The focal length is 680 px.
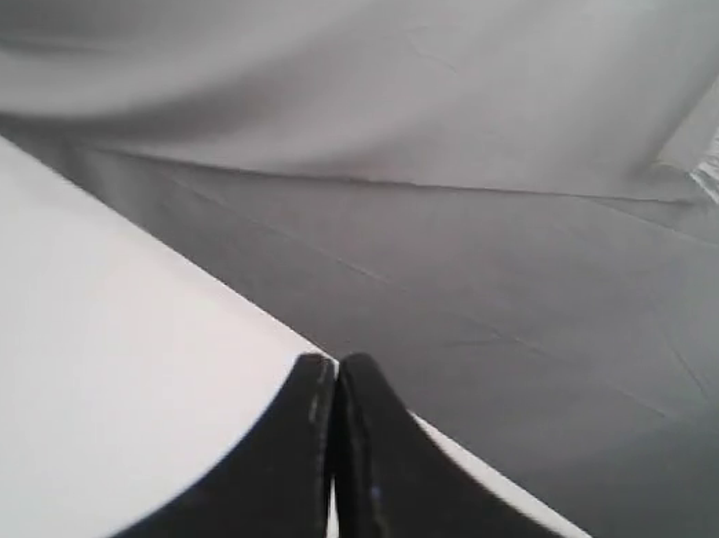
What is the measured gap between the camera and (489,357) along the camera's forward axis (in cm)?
108.7

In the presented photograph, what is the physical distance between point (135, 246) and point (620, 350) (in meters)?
0.69

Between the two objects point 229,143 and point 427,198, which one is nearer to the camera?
point 229,143

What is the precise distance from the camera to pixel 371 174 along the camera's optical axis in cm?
102.4

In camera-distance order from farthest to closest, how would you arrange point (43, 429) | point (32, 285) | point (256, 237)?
point (256, 237) → point (32, 285) → point (43, 429)

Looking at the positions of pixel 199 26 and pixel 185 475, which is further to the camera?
pixel 199 26

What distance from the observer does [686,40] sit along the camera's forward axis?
851 mm

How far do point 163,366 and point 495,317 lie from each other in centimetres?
60.4

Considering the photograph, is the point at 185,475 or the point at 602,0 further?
the point at 602,0

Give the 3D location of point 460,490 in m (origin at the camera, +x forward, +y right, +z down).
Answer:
(0.074, 0.011, 0.024)

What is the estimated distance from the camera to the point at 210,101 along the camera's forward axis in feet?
2.91

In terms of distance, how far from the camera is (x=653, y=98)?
88.8 centimetres

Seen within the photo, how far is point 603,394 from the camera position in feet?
3.38

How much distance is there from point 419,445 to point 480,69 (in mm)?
922

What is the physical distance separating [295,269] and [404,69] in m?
0.37

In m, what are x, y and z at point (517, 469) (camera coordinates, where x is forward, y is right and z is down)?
(1.110, 0.250, 0.320)

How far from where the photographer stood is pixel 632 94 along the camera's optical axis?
0.89 metres

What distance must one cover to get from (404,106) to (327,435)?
91.9cm

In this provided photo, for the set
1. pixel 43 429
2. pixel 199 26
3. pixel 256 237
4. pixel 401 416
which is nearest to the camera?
pixel 401 416

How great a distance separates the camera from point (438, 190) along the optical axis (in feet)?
3.37

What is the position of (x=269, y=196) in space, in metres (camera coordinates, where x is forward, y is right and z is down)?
(1.074, -0.144, -0.117)

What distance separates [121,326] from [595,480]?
77.3cm

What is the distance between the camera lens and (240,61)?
865 millimetres
